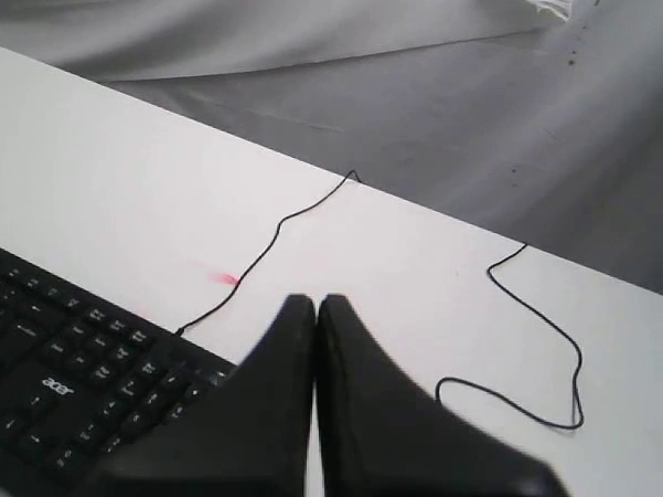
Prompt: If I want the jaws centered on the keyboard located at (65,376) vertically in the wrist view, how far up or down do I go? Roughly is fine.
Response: 16 centimeters down.

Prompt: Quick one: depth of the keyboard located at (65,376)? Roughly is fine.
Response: 37 centimeters.

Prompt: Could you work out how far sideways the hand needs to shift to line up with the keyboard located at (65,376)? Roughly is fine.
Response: 16 centimeters left.

